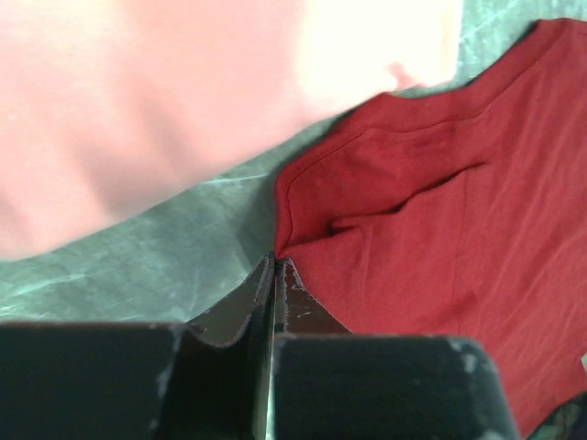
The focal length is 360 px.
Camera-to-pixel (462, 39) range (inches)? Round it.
8 in.

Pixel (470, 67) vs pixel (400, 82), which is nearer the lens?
Pixel (400, 82).

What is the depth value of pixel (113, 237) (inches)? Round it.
6 in.

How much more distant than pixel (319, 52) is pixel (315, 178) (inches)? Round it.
2 in.

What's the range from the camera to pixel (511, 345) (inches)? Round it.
15 in.

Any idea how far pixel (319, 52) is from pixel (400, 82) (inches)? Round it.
2 in.

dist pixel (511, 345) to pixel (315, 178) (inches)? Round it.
13 in.

